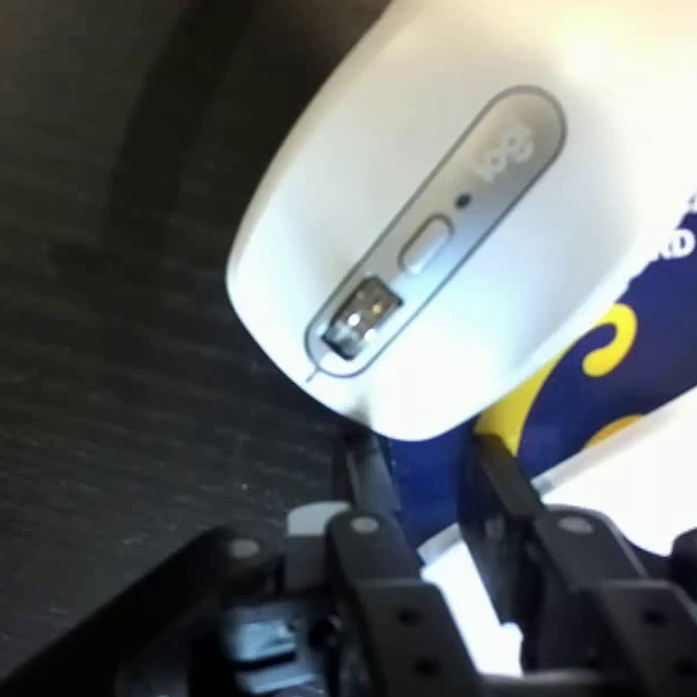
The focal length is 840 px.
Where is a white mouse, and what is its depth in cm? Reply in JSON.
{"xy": [487, 204], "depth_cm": 13.1}
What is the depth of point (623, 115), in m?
0.12
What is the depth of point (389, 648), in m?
0.09
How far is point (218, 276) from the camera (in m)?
0.17
